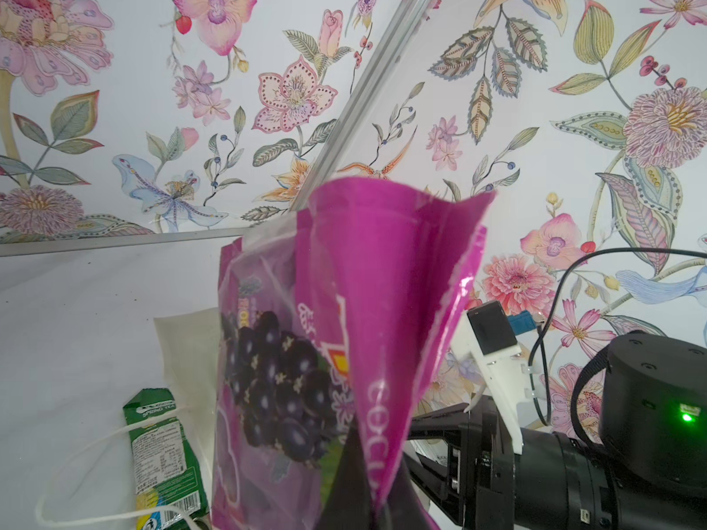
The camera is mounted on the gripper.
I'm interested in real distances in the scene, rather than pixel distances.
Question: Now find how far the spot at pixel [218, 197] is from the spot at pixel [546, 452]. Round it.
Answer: 0.68m

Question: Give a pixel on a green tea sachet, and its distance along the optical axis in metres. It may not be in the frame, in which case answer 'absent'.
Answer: [159, 441], 0.38m

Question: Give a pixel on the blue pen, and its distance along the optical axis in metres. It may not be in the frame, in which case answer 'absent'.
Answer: absent

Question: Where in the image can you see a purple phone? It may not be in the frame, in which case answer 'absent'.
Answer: absent

